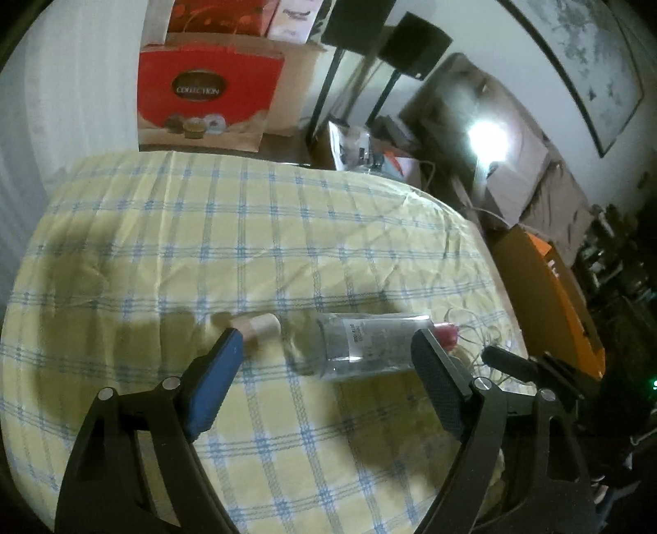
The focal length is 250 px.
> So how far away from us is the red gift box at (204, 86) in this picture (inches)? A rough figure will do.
15 inches
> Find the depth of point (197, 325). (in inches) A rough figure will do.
6 inches
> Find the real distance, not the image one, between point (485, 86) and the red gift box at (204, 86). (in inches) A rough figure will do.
37 inches
